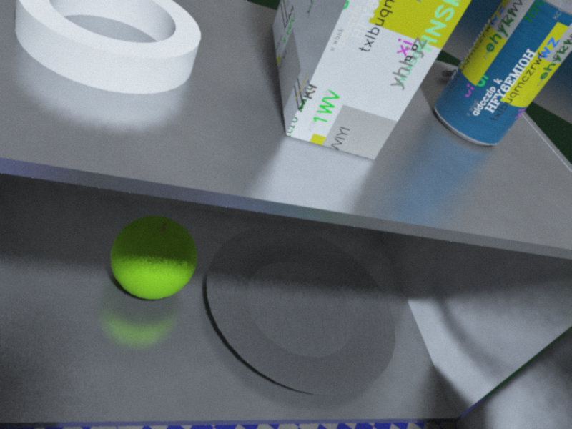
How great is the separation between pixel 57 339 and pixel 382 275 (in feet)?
1.33

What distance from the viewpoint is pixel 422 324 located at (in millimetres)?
636

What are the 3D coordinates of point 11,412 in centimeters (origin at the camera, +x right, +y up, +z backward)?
(-21.7, -15.6, -40.5)

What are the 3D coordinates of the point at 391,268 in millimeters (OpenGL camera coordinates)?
(145, -74, -707)

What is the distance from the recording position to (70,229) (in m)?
0.55

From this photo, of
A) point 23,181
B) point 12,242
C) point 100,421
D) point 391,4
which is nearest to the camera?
point 391,4

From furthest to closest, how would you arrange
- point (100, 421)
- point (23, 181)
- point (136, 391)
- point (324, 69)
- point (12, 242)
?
point (23, 181)
point (12, 242)
point (136, 391)
point (100, 421)
point (324, 69)

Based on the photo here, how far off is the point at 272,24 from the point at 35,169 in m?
0.29

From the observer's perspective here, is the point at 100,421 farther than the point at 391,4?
Yes

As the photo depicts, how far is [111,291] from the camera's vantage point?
0.52 m

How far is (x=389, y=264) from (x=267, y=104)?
0.42 metres

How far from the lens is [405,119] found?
1.380 ft

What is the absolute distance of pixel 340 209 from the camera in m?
0.30

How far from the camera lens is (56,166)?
240mm

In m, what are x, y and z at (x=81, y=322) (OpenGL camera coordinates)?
(-0.191, -0.101, -0.481)

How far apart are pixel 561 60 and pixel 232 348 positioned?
389 mm

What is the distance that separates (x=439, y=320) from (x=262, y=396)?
0.24 meters

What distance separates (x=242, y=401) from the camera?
484mm

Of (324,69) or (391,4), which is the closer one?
(391,4)

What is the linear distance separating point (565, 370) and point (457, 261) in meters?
0.18

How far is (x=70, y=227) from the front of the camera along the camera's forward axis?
0.56 metres

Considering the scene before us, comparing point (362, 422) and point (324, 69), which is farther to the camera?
point (362, 422)

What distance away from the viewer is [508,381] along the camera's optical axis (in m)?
0.51
